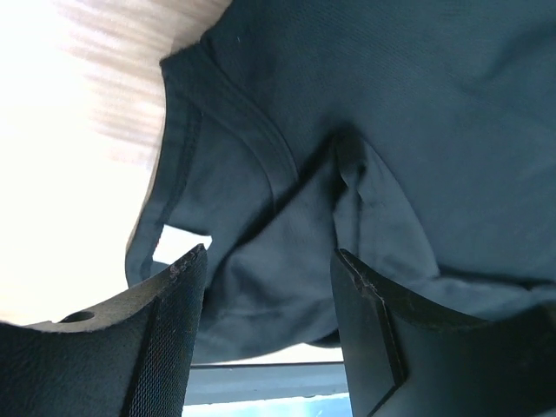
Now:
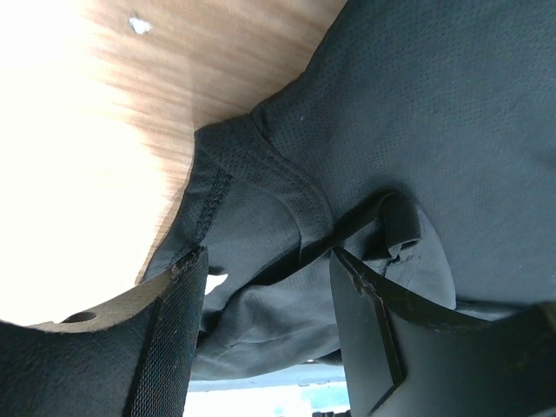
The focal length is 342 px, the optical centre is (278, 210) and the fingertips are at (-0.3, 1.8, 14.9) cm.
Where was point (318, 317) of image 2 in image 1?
[306, 291]
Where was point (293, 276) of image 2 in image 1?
[269, 230]
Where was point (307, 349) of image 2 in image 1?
[301, 326]
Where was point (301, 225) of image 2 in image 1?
[268, 171]
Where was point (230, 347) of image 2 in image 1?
[221, 319]
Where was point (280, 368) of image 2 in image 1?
[275, 350]
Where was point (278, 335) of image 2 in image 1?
[268, 308]
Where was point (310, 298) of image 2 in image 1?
[293, 263]
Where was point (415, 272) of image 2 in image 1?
[387, 227]
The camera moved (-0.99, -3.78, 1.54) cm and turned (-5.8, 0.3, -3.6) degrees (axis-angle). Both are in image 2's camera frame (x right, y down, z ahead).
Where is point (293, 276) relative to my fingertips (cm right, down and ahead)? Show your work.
Same point in image 1: (269, 230)
Lens distortion: small
Corrected for the turn = (269, 230) rotated by (5.8, -0.3, 3.6) degrees = (267, 195)
Shift in y = 195 - 276 = -81 px
Pixels from centre = 195 - 210 = -15 px
Depth = (focal length * move down - pixels from centre * move ahead) / shift = (342 * (-3.78) - (-15) * 1.54) / (-81) = (-1292.76 - (-23.1)) / (-81) = -1269.66 / (-81) = 15.7 cm
Right of the camera = (x - centre x) * depth / focal length = (293 - 278) * 15.7 / 342 = 0.7 cm
Down from the camera = (y - centre y) * depth / focal length = (276 - 210) * 15.7 / 342 = 3.0 cm
From the fingertips = (right, down, depth) - fingertips = (0.7, 3.0, 15.7) - (-0.3, 1.8, 14.9) = (1.0, 1.2, 0.8) cm
Between the fingers? maybe
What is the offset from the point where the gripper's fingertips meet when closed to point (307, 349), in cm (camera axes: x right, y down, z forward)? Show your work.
Same point in image 1: (301, 326)
Lens distortion: small
Corrected for the turn = (301, 326) rotated by (5.8, -0.3, 3.6) degrees = (293, 290)
Shift in y = 290 - 349 = -59 px
Pixels from centre = 290 - 210 = 80 px
Depth = (focal length * move down - pixels from centre * move ahead) / shift = (342 * (-3.78) - 80 * 1.54) / (-59) = (-1292.76 - 123.2) / (-59) = -1415.96 / (-59) = 24.0 cm
Right of the camera = (x - centre x) * depth / focal length = (307 - 278) * 24.0 / 342 = 2.0 cm
Down from the camera = (y - centre y) * depth / focal length = (349 - 210) * 24.0 / 342 = 9.8 cm
From the fingertips = (right, down, depth) - fingertips = (2.0, 9.8, 24.0) - (-0.3, 1.8, 14.9) = (2.3, 8.0, 9.1) cm
Between the fingers? no
